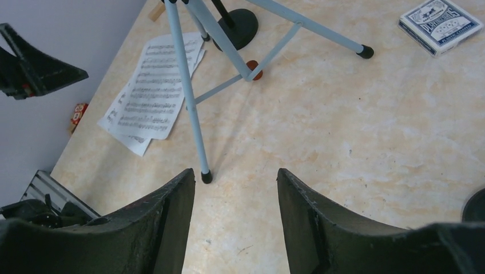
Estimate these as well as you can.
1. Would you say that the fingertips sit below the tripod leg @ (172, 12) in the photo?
yes
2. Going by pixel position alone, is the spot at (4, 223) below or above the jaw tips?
below
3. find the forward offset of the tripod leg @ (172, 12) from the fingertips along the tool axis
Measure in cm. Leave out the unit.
22.2
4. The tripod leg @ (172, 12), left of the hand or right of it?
left
